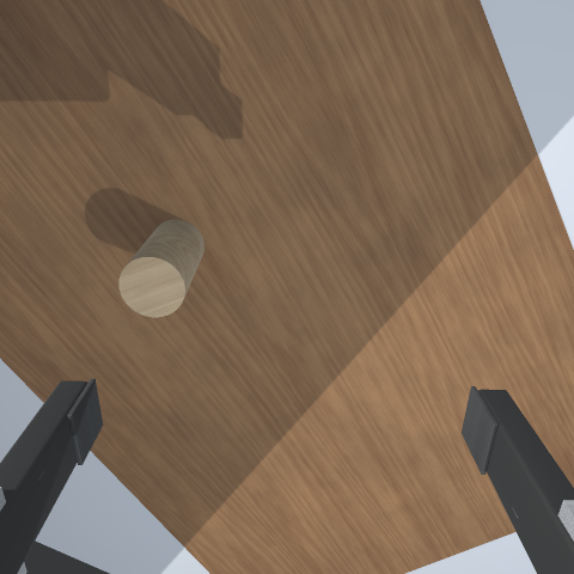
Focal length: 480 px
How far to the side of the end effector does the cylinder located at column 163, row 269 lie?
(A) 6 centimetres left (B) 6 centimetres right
(A) 6 centimetres left
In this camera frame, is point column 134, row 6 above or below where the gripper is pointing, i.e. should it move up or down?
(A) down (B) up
(B) up
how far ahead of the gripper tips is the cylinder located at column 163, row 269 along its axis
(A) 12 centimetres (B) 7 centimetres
(A) 12 centimetres
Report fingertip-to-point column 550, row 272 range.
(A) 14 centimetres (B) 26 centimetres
(B) 26 centimetres
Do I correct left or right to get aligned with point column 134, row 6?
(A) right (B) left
(B) left
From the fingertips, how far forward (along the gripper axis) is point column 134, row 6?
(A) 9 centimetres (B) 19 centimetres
(B) 19 centimetres
